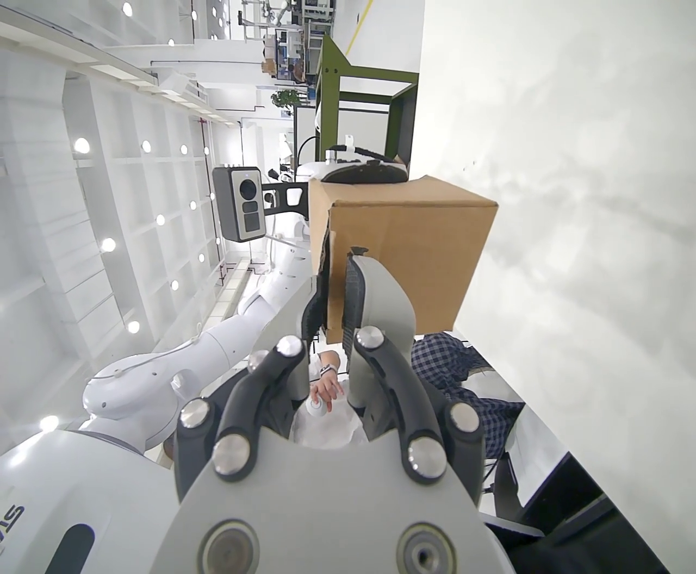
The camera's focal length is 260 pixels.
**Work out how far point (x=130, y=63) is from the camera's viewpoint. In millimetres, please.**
That's 3614 mm.

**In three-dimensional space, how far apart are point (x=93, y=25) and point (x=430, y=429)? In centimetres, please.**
About 535.9 cm apart.

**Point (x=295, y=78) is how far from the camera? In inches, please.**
164.2 in or so.

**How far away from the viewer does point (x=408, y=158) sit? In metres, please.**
Roughly 1.003 m.

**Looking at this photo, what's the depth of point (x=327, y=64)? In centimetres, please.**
I'd estimate 69.7 cm.

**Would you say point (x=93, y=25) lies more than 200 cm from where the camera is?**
Yes

